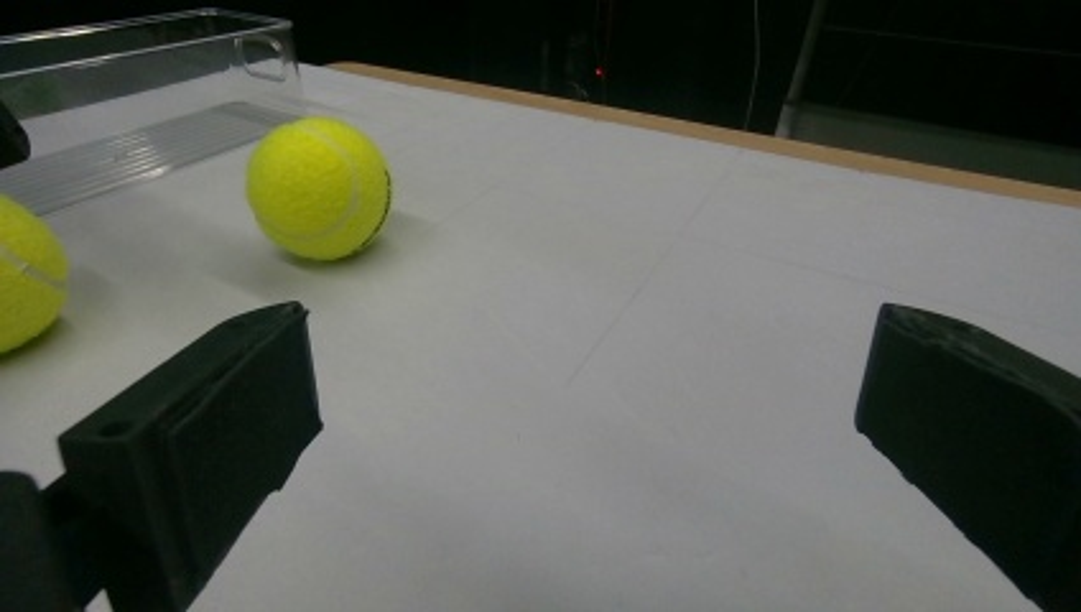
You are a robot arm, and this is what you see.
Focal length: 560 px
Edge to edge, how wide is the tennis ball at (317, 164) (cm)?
around 6 centimeters
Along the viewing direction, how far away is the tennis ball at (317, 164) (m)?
around 0.24 meters
